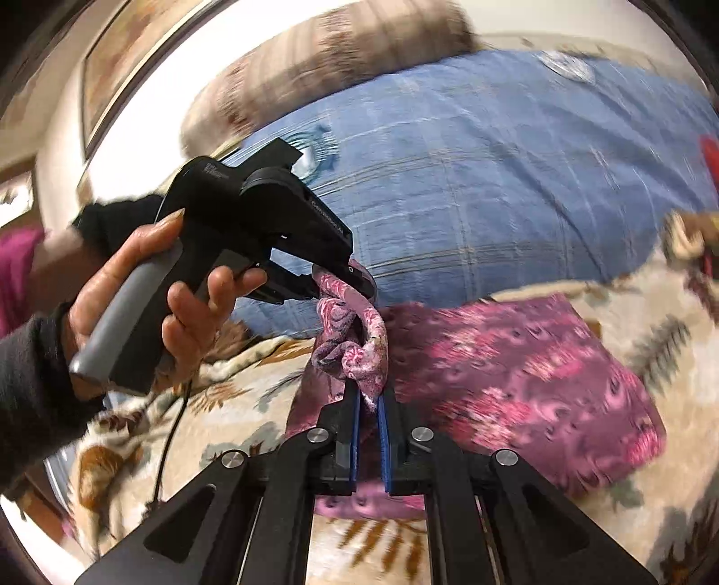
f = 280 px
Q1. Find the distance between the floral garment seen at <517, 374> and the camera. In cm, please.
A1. 19.7 centimetres

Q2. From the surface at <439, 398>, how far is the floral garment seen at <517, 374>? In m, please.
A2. 0.068 metres

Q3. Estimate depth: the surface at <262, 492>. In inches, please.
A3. 2.4 inches

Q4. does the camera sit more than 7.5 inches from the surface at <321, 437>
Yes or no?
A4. No

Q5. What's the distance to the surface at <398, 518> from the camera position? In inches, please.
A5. 5.5 inches

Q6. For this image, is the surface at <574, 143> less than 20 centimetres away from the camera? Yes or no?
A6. No

